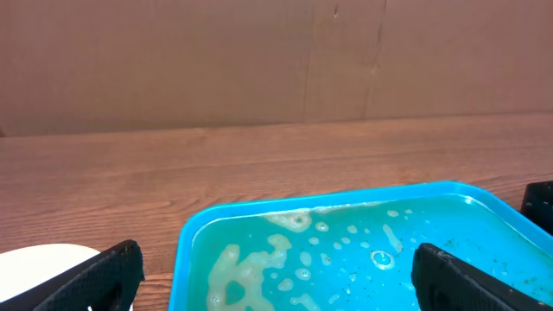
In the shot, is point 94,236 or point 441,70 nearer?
point 94,236

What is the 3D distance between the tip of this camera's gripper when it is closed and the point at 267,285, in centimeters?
19.9

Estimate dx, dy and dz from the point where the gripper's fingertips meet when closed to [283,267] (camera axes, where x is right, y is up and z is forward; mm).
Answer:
(7, -81, 194)

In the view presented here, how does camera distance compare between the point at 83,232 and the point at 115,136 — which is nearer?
the point at 83,232

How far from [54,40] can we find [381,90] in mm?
646

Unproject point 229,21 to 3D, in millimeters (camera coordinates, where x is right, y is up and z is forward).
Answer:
(-89, 247, 511)

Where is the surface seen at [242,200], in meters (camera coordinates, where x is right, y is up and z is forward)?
(-0.050, -0.062, 0.392)

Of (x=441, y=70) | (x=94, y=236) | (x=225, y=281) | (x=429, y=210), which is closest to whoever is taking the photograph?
(x=225, y=281)

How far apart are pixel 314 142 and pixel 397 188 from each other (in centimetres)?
20.2

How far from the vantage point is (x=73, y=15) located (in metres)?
0.481

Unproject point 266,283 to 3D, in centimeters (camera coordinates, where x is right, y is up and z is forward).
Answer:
(-1.2, -12.5, 27.3)

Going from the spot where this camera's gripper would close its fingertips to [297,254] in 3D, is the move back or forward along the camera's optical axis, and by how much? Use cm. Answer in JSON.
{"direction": "forward", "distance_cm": 20.9}

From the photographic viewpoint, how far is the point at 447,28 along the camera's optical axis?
57.4 cm

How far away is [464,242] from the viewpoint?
32.3 cm

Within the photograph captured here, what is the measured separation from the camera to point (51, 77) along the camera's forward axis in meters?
0.529

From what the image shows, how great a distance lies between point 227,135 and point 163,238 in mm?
285

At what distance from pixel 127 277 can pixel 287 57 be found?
0.530 meters

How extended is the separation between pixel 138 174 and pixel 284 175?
0.770 ft

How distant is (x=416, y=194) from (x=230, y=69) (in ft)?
1.318

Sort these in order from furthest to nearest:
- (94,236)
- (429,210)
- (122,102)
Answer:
(122,102) → (429,210) → (94,236)

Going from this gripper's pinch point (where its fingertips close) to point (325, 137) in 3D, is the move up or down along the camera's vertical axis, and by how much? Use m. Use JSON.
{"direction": "up", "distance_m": 0.071}

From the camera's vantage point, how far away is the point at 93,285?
0.233 feet

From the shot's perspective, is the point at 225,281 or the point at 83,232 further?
the point at 83,232

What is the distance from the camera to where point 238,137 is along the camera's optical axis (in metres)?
0.568

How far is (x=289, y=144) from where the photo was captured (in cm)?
54.3

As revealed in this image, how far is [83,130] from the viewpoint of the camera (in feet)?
1.925

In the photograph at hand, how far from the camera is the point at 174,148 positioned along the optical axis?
20.78 inches
